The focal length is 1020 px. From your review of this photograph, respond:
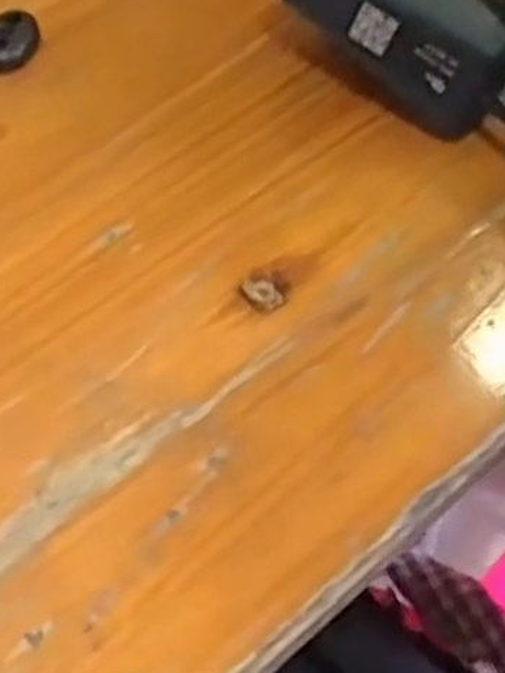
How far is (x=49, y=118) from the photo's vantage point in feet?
0.979

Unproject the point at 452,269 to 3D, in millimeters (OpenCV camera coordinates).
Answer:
(52, -17, 262)

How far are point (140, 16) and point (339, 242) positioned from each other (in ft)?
0.337

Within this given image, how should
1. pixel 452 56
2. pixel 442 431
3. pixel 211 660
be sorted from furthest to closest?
pixel 452 56, pixel 442 431, pixel 211 660

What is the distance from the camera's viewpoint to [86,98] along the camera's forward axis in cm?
30.2

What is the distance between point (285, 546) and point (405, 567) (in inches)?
14.57

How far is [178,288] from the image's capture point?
26.5cm

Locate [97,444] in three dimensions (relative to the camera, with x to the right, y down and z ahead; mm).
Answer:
(-36, 25, 243)

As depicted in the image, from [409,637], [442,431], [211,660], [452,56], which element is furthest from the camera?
[409,637]

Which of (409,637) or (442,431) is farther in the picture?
(409,637)

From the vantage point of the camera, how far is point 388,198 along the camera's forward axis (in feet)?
0.903

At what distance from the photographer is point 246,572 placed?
22.6 cm

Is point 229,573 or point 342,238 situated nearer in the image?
point 229,573

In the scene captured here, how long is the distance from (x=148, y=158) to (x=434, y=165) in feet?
0.261

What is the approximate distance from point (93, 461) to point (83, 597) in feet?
0.105

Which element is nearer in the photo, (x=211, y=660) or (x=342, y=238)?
(x=211, y=660)

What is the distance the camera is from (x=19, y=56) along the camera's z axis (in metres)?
0.308

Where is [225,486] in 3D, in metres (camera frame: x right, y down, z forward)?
(-0.006, 0.034, 0.236)

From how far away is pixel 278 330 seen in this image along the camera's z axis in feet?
0.842

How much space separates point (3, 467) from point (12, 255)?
62 mm

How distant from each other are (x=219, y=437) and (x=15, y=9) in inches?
6.33

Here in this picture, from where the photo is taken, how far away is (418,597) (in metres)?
0.567

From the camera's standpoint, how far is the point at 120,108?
0.298 meters
